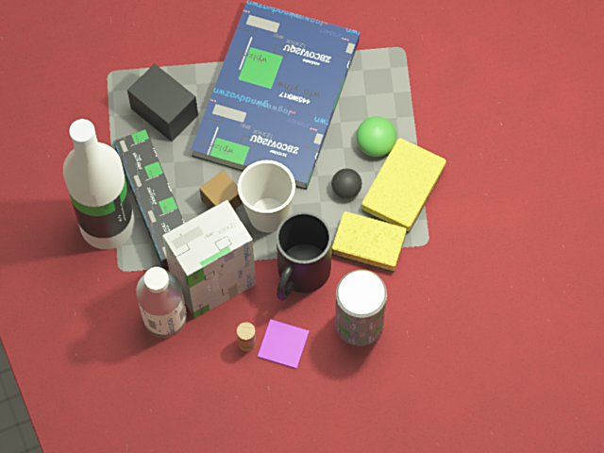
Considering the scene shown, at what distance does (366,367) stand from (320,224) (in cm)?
20.4

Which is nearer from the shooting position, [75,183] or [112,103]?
[75,183]

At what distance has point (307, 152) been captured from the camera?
259.6 cm

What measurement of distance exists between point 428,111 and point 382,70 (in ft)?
0.30

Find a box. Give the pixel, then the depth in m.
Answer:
[149,189], 2.560 m

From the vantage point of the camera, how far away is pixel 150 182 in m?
2.56

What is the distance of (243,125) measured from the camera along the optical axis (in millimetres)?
2613

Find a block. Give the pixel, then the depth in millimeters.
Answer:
(220,192), 2554 millimeters

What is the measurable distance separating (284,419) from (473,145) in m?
0.48

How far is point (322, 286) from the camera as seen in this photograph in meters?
2.54

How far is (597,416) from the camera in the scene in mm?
2471

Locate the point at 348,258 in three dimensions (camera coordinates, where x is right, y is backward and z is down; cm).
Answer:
(6.4, -255.1, 4.3)

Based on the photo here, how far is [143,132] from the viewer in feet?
8.51

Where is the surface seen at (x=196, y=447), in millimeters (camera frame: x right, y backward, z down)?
(-139, -2459, 292)

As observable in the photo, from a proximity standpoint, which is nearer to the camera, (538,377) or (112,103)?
(538,377)

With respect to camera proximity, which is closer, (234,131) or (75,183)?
(75,183)

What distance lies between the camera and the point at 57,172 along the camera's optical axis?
2.61 m

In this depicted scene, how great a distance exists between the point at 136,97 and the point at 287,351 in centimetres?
41.5

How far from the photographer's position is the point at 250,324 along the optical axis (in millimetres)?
2473
